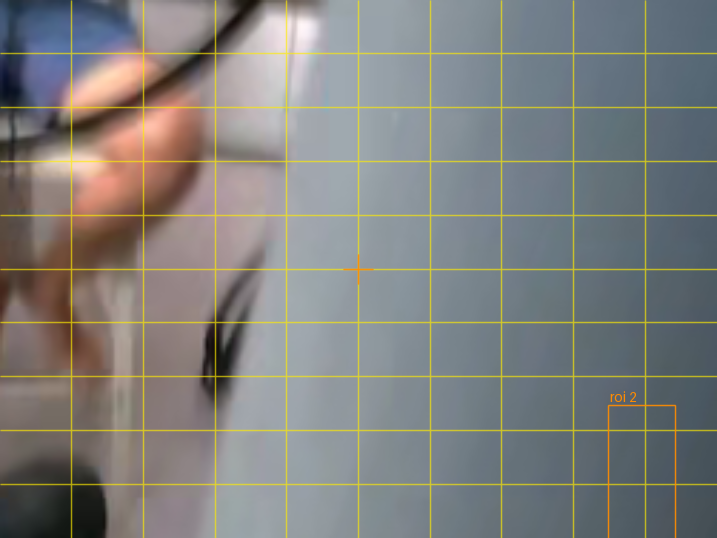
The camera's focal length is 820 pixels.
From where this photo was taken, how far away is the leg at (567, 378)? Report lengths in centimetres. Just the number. 6.9
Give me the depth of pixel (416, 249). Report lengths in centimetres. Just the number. 7.2
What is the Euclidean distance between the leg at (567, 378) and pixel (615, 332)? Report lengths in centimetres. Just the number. 0.6
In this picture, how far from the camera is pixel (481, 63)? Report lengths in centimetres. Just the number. 7.5
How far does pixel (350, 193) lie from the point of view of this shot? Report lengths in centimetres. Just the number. 7.6
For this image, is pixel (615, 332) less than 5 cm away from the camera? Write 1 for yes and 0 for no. 0
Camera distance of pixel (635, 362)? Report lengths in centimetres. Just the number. 7.1
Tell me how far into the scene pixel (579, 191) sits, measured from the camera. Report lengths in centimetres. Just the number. 7.3
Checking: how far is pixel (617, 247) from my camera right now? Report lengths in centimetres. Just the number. 7.2
